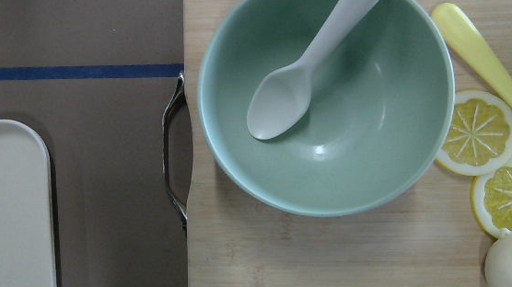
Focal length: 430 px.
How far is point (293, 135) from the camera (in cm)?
28.3
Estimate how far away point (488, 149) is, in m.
0.289
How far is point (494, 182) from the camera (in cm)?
28.9
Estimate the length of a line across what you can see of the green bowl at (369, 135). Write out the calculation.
Actual span: about 13.6 cm
Opposite edges: (208, 48), (443, 139)
Span in the image = sqrt((443 - 208)^2 + (139 - 48)^2) = 252 px
